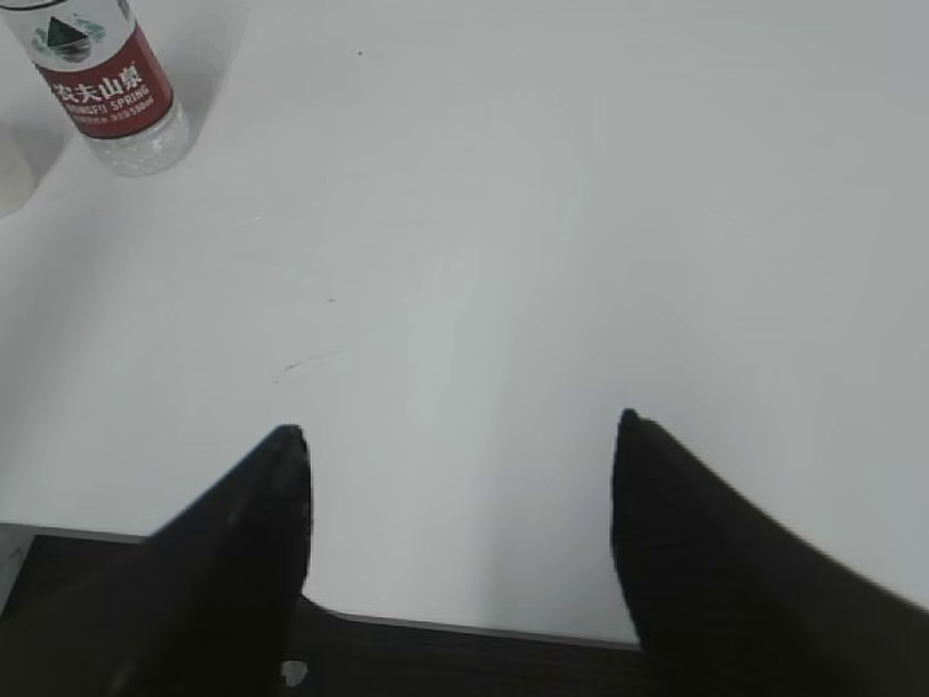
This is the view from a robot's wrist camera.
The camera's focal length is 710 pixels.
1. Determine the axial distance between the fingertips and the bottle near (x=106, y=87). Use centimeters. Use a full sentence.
The forward distance from the fingertips along the gripper's pointing direction to the bottle near (x=106, y=87) is 33.3cm.
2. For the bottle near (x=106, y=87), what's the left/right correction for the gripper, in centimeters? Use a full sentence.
Measured sideways from the fingers, the position of the bottle near (x=106, y=87) is 19.5cm left.
